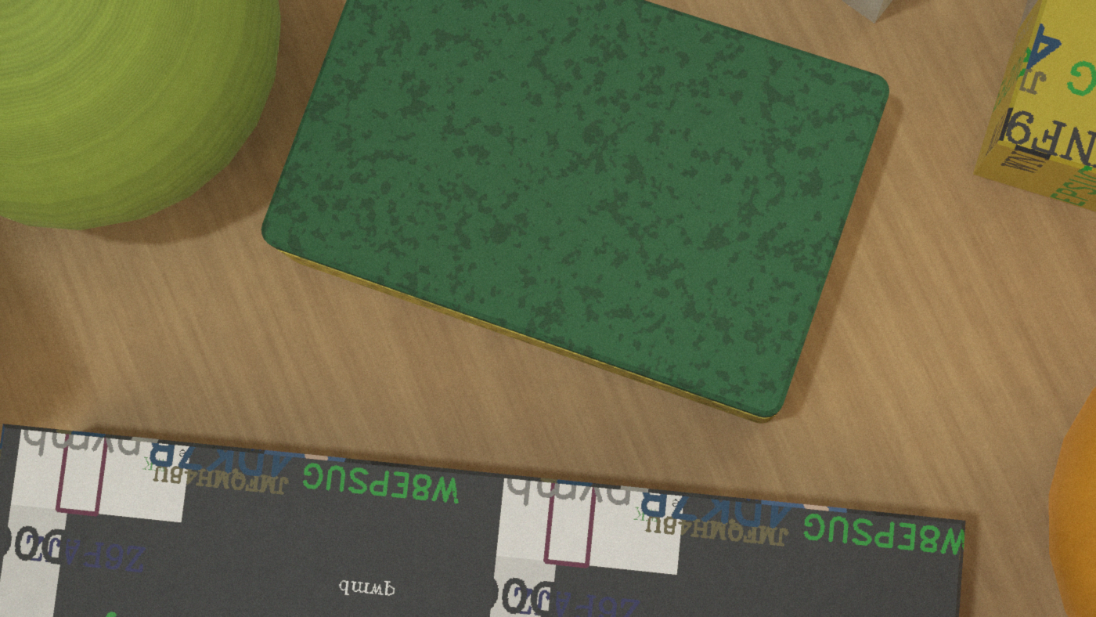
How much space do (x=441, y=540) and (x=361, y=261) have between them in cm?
6.0

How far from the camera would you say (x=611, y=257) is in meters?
0.331

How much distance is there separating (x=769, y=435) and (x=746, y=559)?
1.82 inches

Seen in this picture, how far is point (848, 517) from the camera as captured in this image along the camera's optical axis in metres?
0.308

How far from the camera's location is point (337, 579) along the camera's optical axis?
31.5 centimetres

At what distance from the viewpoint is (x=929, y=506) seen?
1.131 ft

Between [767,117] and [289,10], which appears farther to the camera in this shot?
[289,10]

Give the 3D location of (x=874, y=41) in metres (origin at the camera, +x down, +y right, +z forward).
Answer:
(-0.058, 0.071, 0.358)

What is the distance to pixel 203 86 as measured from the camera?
311 millimetres

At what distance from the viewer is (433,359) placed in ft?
1.174

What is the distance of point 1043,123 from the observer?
32.3 cm

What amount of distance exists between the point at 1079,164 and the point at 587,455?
11.6 centimetres

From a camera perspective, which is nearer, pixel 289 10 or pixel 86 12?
pixel 86 12

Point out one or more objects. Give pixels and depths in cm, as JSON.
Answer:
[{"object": "sponge", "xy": [585, 182], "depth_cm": 33.3}]

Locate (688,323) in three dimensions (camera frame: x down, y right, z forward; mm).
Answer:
(3, 28, 328)

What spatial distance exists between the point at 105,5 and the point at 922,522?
17.7cm

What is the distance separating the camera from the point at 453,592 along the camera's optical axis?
1.026 feet
